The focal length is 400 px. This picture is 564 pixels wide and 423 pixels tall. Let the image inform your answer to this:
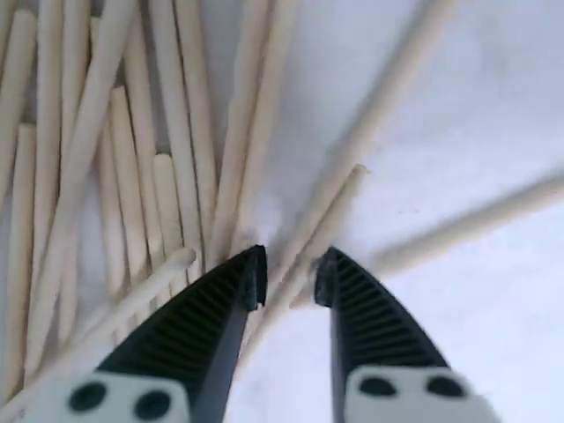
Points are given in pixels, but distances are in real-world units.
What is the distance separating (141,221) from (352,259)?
6.7 centimetres

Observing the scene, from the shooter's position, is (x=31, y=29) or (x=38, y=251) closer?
(x=31, y=29)

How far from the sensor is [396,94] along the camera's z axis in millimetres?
103

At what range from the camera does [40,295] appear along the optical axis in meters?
0.132

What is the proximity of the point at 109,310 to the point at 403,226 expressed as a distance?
10.3 centimetres

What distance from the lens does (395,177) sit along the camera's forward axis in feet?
0.375

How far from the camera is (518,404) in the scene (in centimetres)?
15.7

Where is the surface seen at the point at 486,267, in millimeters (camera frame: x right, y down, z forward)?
(63, 18, 128)

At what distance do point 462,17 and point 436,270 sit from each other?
2.90 inches

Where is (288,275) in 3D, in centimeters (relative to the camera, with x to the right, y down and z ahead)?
(0.0, 2.1, 13.1)

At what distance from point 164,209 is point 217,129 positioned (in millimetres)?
29

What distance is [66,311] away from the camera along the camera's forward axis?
5.45 inches

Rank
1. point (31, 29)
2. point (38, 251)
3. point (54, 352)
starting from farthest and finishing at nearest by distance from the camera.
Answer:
point (54, 352) > point (38, 251) > point (31, 29)

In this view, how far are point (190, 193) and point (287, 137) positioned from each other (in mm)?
33

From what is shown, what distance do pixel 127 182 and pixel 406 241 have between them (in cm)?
8.6

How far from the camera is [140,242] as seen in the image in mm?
125

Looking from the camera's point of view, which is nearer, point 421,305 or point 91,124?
point 91,124

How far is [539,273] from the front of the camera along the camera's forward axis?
0.420 ft

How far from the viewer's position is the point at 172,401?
0.072 meters

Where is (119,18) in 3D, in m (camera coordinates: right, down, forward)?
(-0.041, -0.046, 0.095)

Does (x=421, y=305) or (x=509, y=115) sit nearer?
(x=509, y=115)

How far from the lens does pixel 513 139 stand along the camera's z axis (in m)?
0.108

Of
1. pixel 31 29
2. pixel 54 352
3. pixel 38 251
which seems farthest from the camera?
pixel 54 352
